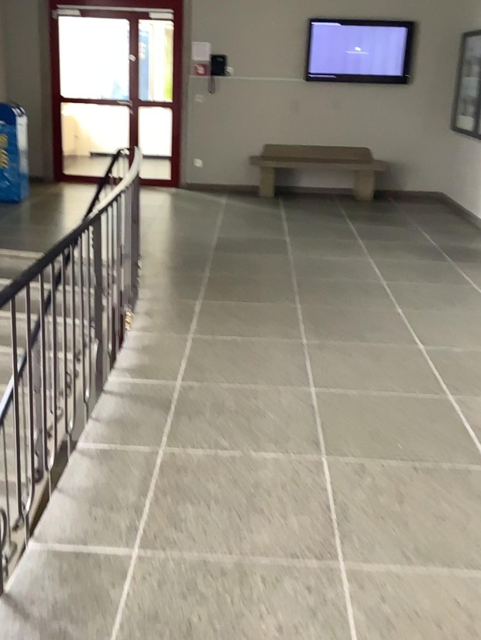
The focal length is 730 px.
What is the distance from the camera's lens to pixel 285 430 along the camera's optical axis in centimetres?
335

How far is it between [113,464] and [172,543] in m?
0.58

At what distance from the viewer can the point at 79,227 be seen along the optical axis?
126 inches

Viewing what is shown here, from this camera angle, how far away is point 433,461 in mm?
3156

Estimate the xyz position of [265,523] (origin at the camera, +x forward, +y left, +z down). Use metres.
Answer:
(2.69, -0.09, 0.73)

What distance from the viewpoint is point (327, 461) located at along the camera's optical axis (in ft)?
10.2

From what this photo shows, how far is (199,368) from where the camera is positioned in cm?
397

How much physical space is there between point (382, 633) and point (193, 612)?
1.83 feet

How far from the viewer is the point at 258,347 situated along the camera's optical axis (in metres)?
4.28

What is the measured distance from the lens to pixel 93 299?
339cm

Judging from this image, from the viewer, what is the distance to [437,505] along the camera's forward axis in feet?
9.35

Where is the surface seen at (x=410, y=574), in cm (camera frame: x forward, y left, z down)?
(247, -55, 83)

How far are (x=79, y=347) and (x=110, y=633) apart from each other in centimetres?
133

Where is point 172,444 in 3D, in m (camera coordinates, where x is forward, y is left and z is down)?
(3.20, 0.30, 0.53)

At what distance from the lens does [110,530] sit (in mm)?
2614
